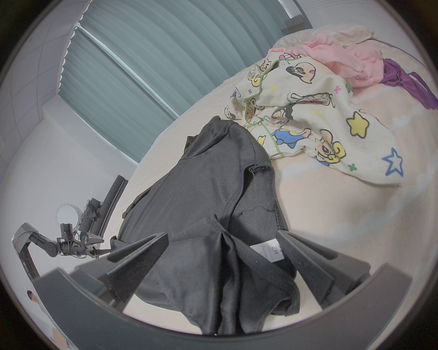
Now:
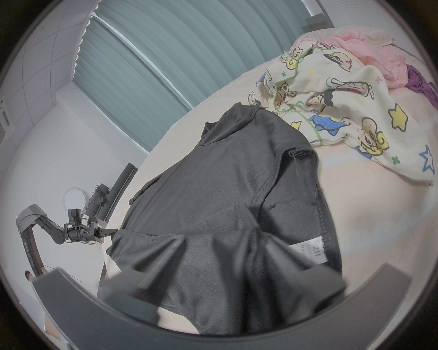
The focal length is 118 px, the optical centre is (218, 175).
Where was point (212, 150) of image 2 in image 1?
[194, 164]
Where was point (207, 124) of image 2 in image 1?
[188, 137]
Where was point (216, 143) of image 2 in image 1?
[197, 156]
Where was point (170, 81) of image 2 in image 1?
[154, 91]
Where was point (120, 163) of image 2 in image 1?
[110, 176]
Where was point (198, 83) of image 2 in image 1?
[182, 92]
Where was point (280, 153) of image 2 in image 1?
[243, 170]
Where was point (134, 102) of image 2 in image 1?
[120, 114]
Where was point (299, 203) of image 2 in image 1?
[260, 210]
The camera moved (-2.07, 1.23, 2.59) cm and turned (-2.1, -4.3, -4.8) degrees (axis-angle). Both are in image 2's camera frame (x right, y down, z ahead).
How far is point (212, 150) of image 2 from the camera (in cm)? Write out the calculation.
Same point in image 1: (194, 164)
Lens distortion: small
Without the rotation = (194, 164) rotated by (2.1, 4.3, 4.8) degrees = (204, 158)
Shift in x = 204 - 212 = -8 px, too small to triangulate
Depth by eye ≈ 23.8 cm
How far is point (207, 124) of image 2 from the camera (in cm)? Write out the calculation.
Same point in image 1: (188, 137)
Lens distortion: small
Without the rotation = (188, 137) rotated by (2.1, 4.3, 4.8) degrees = (200, 131)
Shift in x = 200 - 207 = -7 px, too small to triangulate
Depth by eye ≈ 31.3 cm
